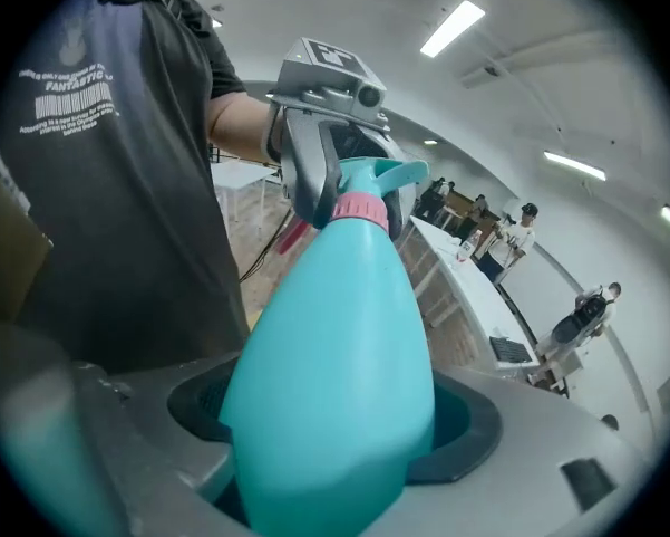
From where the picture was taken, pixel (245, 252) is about 173 centimetres away.
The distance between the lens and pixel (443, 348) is 157 centimetres.
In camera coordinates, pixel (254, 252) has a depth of 178 centimetres.
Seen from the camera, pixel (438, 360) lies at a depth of 145 centimetres.
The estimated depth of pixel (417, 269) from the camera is 261 centimetres.
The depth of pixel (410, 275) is 242 centimetres.
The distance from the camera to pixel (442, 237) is 163 centimetres.
